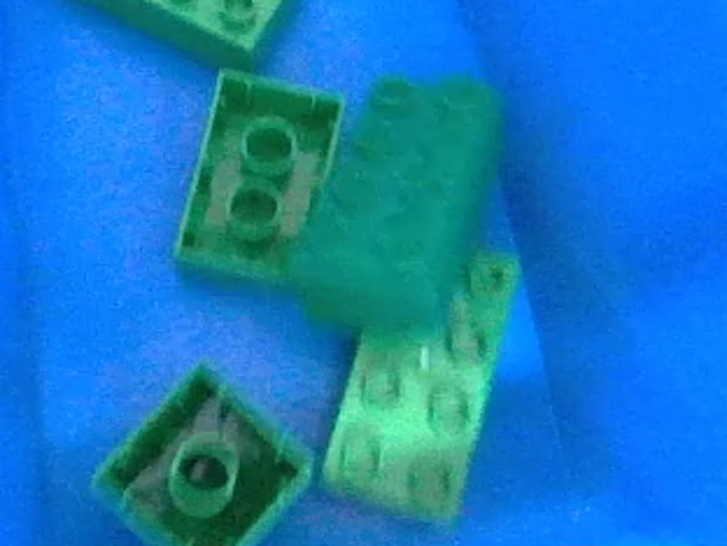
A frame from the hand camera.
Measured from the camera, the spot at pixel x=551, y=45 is 20.4 centimetres away.
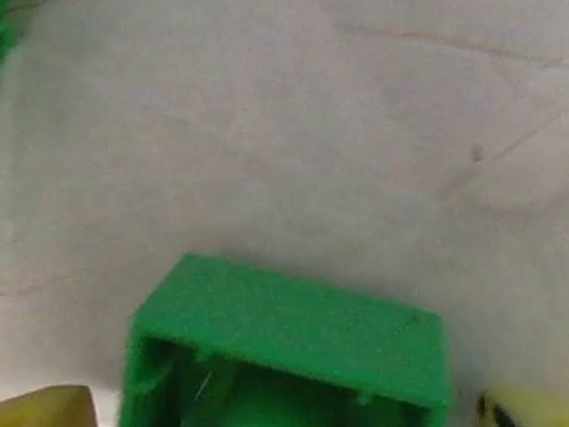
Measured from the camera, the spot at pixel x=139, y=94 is 9.1 centimetres away.
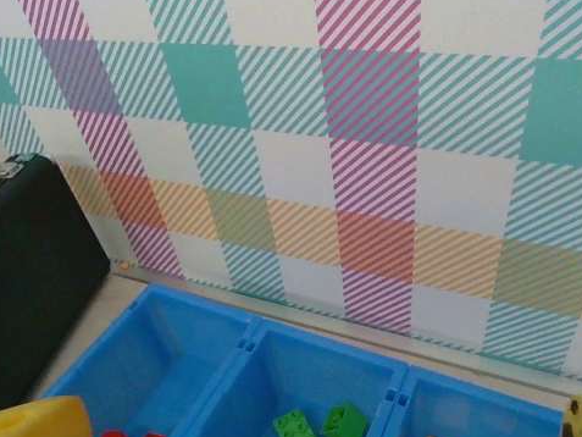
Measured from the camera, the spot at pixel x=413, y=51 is 38.8 centimetres away.
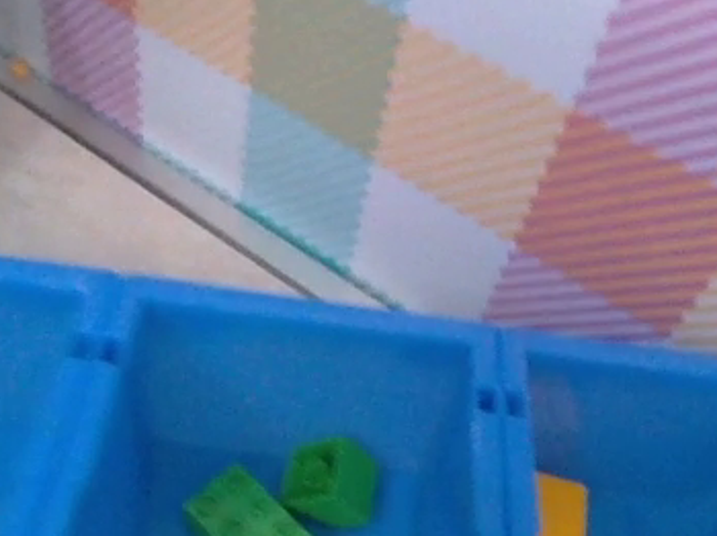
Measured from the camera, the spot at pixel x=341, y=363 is 33.5 centimetres away.
